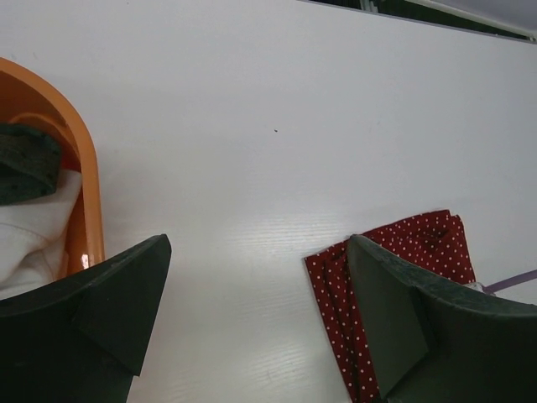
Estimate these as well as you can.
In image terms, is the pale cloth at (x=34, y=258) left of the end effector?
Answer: Yes.
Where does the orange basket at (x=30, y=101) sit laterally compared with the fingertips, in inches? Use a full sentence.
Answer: To be in line with the orange basket at (x=30, y=101), the fingertips should slide 6.2 inches left.
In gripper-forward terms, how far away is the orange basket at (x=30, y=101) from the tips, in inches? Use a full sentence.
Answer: Ignoring sideways offset, the orange basket at (x=30, y=101) is ahead of the fingertips along the approach axis by 4.5 inches.
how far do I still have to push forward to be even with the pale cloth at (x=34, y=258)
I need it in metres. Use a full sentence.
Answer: The along-axis distance from the fingertips to the pale cloth at (x=34, y=258) works out to 0.049 metres.
